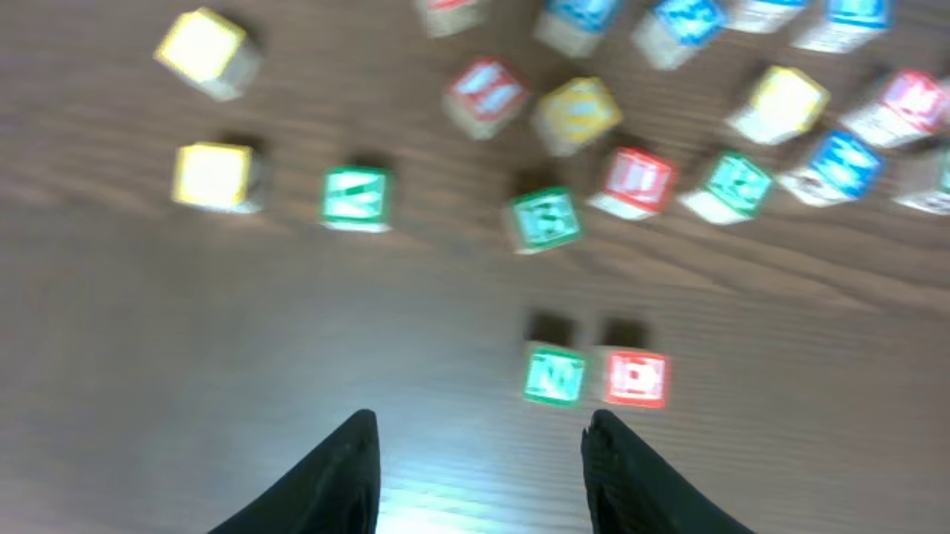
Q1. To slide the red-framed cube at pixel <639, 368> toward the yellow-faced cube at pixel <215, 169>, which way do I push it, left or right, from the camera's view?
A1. left

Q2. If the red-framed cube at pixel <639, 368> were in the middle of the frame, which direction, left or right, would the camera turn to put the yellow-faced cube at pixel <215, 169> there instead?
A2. left

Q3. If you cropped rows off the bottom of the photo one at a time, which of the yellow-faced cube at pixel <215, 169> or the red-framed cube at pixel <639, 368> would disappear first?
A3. the red-framed cube

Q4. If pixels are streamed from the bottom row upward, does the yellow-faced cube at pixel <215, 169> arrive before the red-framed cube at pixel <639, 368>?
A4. no

